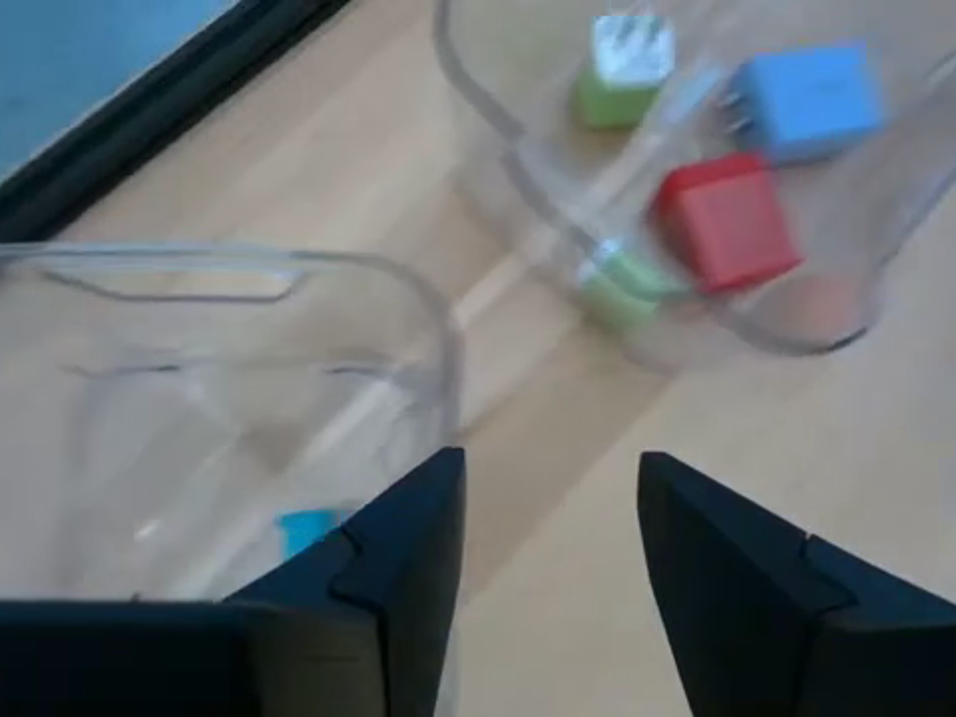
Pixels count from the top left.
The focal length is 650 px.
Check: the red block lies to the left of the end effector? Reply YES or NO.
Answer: NO
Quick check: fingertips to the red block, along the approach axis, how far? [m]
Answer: Close to 0.195 m.
